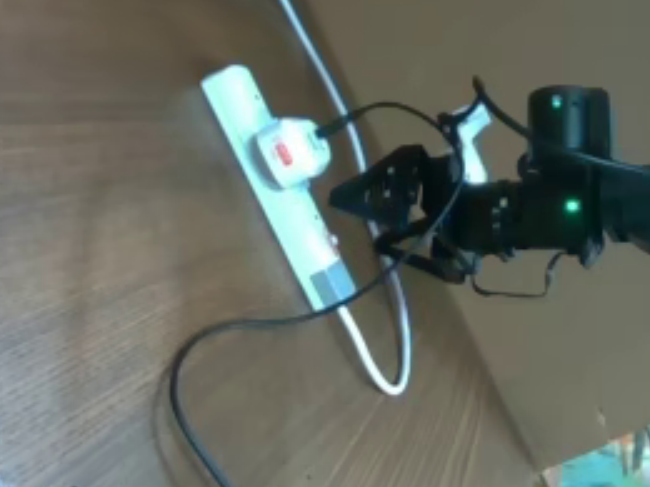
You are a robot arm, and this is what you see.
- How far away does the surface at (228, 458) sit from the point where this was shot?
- About 18.4 inches.
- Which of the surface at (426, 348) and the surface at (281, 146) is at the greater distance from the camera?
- The surface at (426, 348).
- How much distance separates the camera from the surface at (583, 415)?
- About 40.9 inches.
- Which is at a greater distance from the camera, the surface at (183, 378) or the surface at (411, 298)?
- The surface at (411, 298).
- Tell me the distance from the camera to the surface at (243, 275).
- About 22.5 inches.
